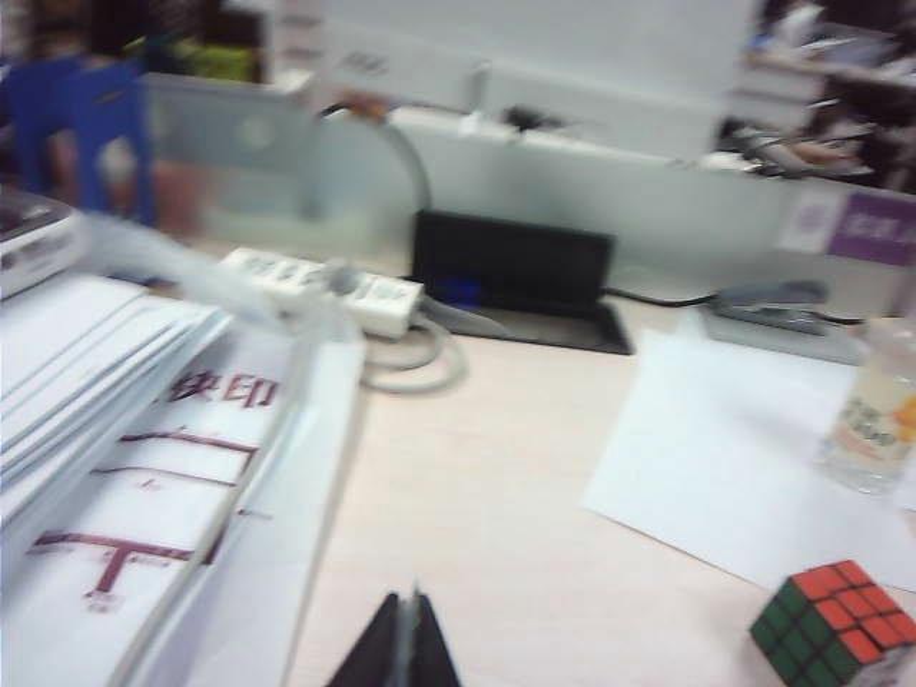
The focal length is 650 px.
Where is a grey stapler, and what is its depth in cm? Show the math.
Pixel: (783, 307)
Edge pixels: (710, 304), (812, 308)
Size in the image = sqrt((812 - 710)^2 + (308 - 304)^2) = 102 px
Real size: about 11.7 cm
Distance = focal length * real size / size in the image = 650 * 11.7 / 102 = 74.6 cm
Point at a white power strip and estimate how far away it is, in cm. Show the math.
Pixel: (382, 304)
Edge pixels: (228, 268), (413, 313)
Size in the image = sqrt((413 - 228)^2 + (313 - 268)^2) = 190 px
Real size: about 18.6 cm
Distance = focal length * real size / size in the image = 650 * 18.6 / 190 = 63.6 cm
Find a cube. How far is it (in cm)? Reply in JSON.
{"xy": [832, 630], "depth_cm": 36.0}
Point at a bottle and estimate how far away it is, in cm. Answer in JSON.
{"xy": [869, 440], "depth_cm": 53.2}
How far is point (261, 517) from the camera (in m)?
0.41
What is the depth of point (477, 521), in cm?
46.3
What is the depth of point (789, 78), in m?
4.62
